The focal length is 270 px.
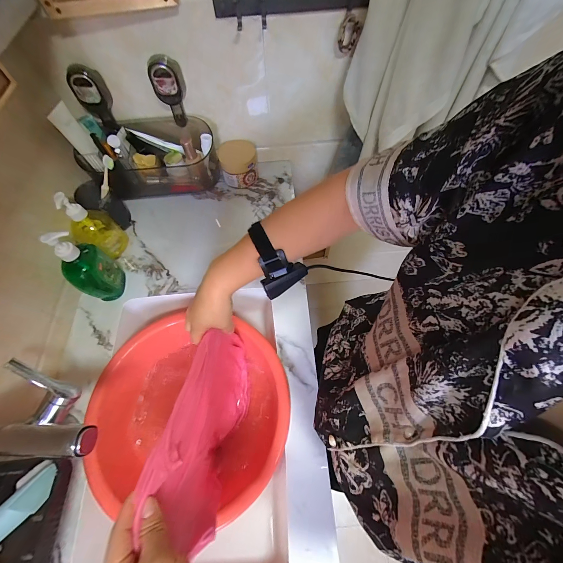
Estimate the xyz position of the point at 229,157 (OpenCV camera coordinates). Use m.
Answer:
(-0.132, -0.316, 0.687)

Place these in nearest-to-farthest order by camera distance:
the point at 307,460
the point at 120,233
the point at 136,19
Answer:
the point at 307,460
the point at 136,19
the point at 120,233

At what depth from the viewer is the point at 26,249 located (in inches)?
19.49

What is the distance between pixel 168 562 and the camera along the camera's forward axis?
0.21 m

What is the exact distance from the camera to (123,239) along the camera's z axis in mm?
653

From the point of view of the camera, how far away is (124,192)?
66.4 cm

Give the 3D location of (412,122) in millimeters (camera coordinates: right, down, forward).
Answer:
(269, -326, 549)

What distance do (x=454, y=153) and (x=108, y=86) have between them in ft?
2.38

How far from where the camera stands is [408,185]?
25.2cm

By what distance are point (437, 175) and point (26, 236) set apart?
0.66 metres

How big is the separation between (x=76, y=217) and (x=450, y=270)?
0.66m

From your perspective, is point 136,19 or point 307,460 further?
point 136,19

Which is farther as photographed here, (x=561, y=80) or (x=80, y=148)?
(x=80, y=148)

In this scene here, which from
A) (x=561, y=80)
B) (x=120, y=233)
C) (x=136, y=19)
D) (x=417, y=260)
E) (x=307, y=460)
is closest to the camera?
(x=561, y=80)

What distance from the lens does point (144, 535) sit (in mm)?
227

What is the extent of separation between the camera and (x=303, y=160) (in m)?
0.78

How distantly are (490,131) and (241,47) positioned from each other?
57.1 centimetres

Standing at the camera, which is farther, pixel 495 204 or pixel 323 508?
pixel 323 508

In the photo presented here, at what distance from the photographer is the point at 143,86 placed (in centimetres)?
60.4

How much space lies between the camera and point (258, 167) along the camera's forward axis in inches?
29.76

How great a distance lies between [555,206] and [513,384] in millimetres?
112

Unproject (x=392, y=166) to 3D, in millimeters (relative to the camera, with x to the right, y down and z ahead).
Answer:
(109, -114, 264)

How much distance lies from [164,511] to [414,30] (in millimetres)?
730
